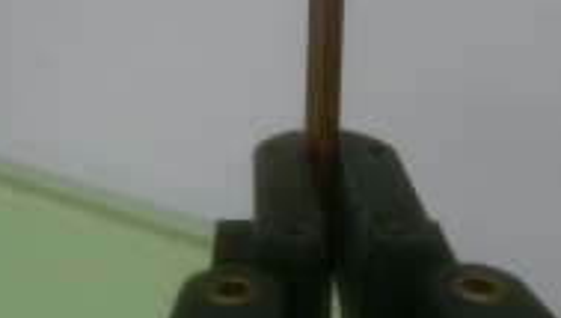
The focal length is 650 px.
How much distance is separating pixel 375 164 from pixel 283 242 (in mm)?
23

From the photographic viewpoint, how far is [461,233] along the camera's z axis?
28.1cm

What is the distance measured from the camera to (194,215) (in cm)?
31.7

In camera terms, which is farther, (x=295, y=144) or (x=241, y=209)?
(x=241, y=209)

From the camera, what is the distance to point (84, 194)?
0.329m

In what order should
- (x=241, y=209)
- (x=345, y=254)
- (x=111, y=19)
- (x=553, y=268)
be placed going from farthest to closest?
(x=111, y=19)
(x=241, y=209)
(x=553, y=268)
(x=345, y=254)

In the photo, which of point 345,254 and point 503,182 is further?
point 503,182

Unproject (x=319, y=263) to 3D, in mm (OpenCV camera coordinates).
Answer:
(5, 12, 77)

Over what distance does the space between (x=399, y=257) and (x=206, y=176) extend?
0.256m

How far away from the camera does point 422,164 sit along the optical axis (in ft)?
0.984

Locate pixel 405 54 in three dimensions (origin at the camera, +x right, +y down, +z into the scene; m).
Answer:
(0.063, -0.053, 0.331)

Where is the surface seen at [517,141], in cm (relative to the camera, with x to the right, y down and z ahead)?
(10.7, -0.8, 29.4)

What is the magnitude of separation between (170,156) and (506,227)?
0.167 metres

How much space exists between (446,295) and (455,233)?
22.0 centimetres

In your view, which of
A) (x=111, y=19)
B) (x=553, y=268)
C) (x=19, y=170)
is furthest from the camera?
(x=111, y=19)

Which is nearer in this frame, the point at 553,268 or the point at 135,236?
the point at 553,268

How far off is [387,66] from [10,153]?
21.8 cm

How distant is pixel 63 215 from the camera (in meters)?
0.334

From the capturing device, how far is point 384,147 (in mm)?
98

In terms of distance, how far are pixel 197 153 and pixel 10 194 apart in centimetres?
10.8

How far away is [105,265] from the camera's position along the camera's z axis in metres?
0.314

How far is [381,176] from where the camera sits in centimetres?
8.9

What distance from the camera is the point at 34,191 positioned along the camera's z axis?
1.123 feet
